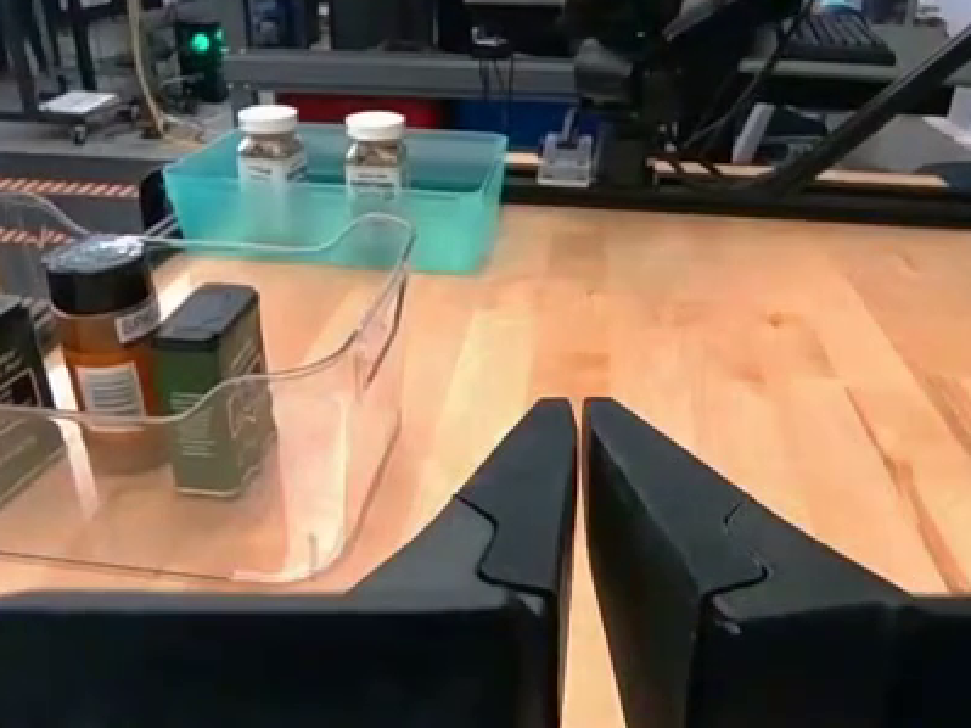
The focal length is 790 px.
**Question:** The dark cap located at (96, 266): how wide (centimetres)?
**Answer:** Around 4.2 cm

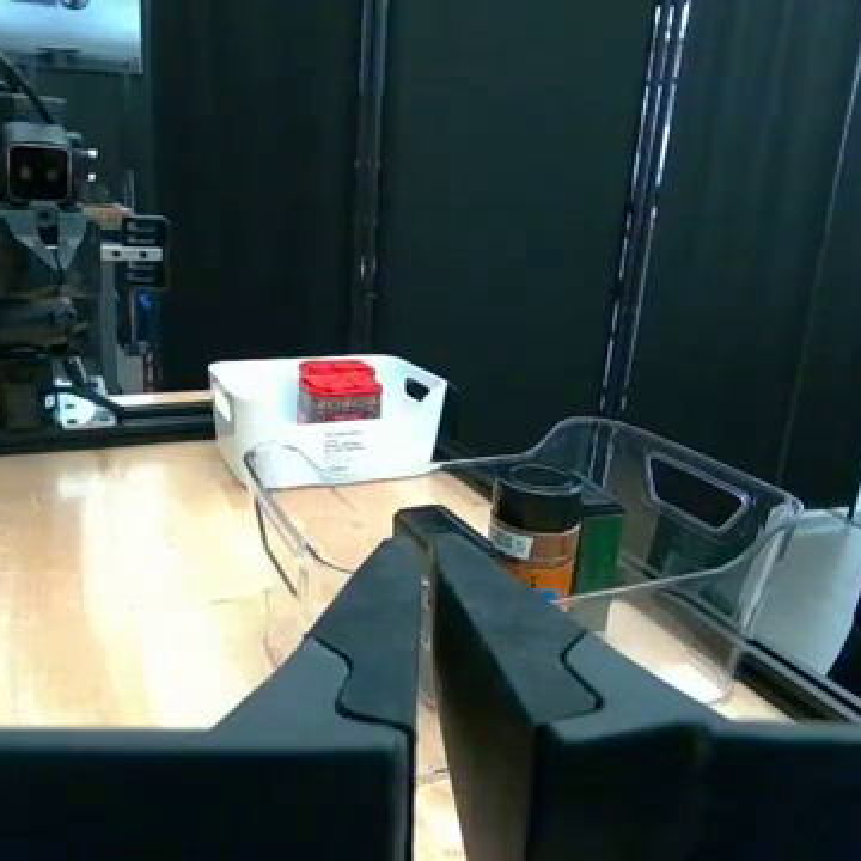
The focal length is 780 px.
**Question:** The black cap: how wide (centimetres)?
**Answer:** Around 4.1 cm

